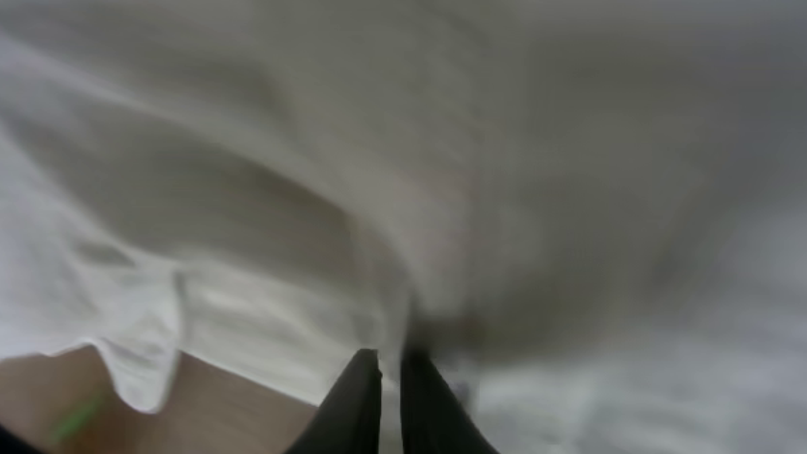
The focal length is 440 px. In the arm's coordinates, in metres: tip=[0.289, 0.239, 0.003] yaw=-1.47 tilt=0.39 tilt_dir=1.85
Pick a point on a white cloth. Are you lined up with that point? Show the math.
White cloth: at (283, 150)
Going straight down, the gripper lands at: (408, 333)
Error right in the picture ~ -0.029 m
Error up in the picture ~ 0.043 m
Picture right, in the arm's axes = (cos(yaw), sin(yaw)) = (cos(-1.47), sin(-1.47)) = (0.101, -0.995)
Picture up, in the arm's axes = (-sin(yaw), cos(yaw)) = (0.995, 0.101)
Move = error right * picture right + error up * picture up = -0.029 * (0.101, -0.995) + 0.043 * (0.995, 0.101) = (0.040, 0.033) m
Goal = tip + move = (0.289, 0.239) + (0.040, 0.033) = (0.329, 0.272) m
Length of the move = sqrt(0.040**2 + 0.033**2) = 0.052 m
Lined up (within 0.02 m)? 0.052 >= 0.02, so no
